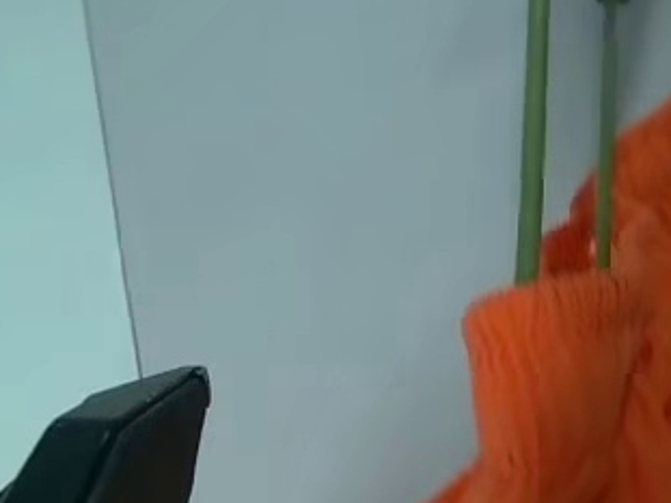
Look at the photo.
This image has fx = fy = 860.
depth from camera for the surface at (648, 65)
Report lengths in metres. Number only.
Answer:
0.30
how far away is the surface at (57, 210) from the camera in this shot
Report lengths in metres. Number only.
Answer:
0.44
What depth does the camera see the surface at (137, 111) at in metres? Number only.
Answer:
0.44
